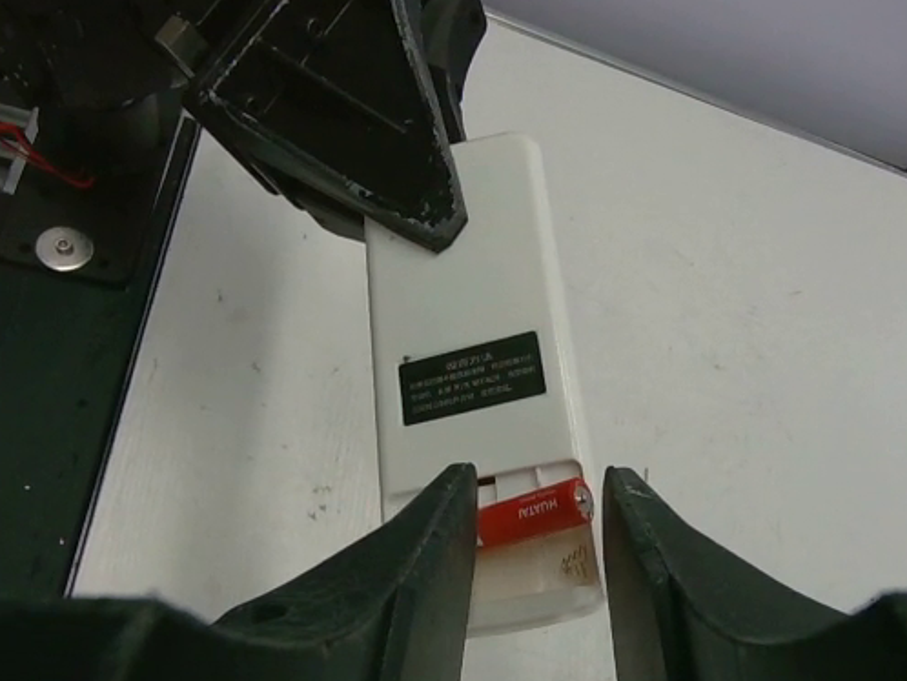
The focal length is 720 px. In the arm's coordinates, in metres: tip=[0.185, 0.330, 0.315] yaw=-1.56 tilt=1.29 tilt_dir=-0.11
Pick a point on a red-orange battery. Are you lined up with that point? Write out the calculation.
Red-orange battery: at (561, 507)
Where the gripper would land if lowered vertically: (515, 501)
Gap right in the image ≈ 0.009 m
Gap up in the image ≈ -0.001 m
Image right, in the arm's axes = (cos(yaw), sin(yaw)) = (cos(-1.56), sin(-1.56)) = (0.011, -1.000)
Image up, in the arm's axes = (-sin(yaw), cos(yaw)) = (1.000, 0.011)
Move = gap right × image right + gap up × image up = 0.009 × (0.011, -1.000) + (-0.001) × (1.000, 0.011) = (-0.001, -0.009) m
Target = tip + move = (0.185, 0.330) + (-0.001, -0.009) = (0.184, 0.321) m
Length of the move = √((-0.001)² + (-0.009)²) = 0.009 m
Lined up (within 0.02 m)? 0.009 < 0.02, so yes
